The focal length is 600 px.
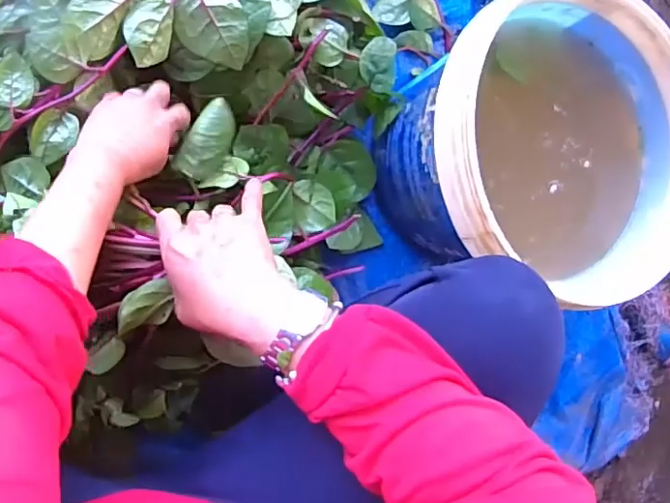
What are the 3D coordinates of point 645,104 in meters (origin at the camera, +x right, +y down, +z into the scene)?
(0.362, -0.147, 0.602)

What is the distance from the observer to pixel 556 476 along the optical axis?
322mm

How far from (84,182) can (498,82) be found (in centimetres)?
40.8

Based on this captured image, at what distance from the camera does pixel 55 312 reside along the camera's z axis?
333mm

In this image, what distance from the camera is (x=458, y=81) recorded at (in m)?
0.469

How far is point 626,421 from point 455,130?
0.691 meters

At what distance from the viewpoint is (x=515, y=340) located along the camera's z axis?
1.292ft

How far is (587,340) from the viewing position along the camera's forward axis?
0.855 meters

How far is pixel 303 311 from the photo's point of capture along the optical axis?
37.2 centimetres

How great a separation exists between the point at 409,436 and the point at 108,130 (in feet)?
1.108

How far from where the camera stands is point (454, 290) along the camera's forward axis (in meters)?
0.411

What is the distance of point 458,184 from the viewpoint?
475mm

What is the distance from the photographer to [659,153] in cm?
59.7

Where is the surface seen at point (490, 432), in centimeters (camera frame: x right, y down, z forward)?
(9.3, 10.9, 33.3)

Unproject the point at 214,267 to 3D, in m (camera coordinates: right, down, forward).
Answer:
(-0.081, 0.012, 0.400)
